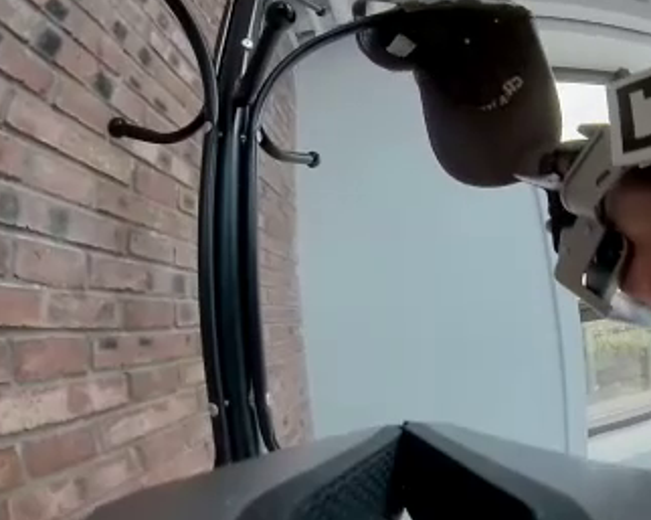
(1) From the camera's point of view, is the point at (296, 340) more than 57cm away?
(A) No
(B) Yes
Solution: B
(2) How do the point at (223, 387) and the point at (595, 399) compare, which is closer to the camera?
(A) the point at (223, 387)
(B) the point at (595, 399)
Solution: A
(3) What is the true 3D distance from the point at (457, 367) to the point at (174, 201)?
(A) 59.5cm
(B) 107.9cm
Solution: B
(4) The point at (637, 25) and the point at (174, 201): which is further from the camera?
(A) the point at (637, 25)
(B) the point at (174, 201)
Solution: A
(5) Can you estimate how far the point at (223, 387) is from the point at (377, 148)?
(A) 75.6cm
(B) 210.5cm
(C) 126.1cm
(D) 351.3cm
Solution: C
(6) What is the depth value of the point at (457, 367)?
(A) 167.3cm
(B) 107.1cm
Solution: B
